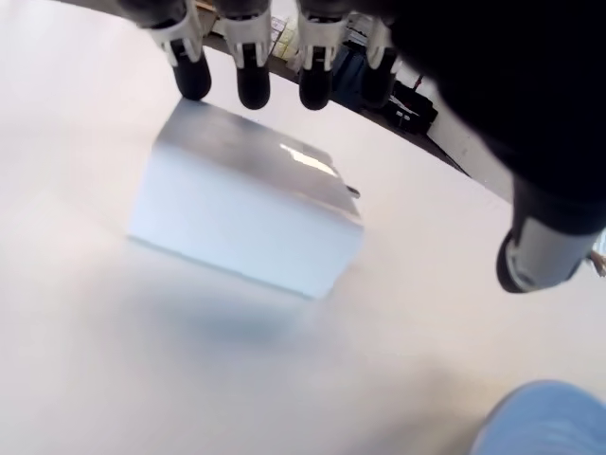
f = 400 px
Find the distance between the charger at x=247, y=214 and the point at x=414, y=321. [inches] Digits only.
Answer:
2
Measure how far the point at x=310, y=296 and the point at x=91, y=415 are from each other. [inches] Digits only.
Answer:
2
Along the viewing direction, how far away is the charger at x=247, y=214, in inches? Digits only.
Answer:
3
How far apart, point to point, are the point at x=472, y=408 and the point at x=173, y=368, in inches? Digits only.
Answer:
3
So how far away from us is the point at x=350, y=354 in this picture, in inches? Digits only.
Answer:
3
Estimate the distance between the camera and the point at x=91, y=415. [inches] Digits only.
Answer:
2
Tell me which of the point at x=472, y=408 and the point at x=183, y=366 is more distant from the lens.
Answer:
point at x=472, y=408
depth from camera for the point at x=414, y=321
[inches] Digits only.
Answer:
4
